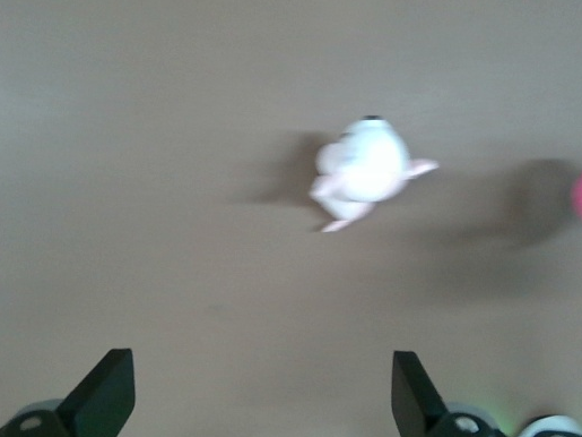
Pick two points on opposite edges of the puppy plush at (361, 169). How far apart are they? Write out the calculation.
Actual size ~ 10.0 cm
Endpoints: (340, 137), (382, 201)
Apparent size = sqrt((382 - 340)**2 + (201 - 137)**2) = 77 px
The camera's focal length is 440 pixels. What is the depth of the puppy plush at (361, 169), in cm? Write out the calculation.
Depth = focal length * actual size / apparent size = 440 * 10.0 / 77 = 57.1 cm
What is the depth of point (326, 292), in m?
0.735
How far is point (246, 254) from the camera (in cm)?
69.8
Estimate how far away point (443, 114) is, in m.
0.736
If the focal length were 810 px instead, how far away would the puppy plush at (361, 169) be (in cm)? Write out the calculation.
Depth = focal length * actual size / apparent size = 810 * 10.0 / 77 = 105.2 cm
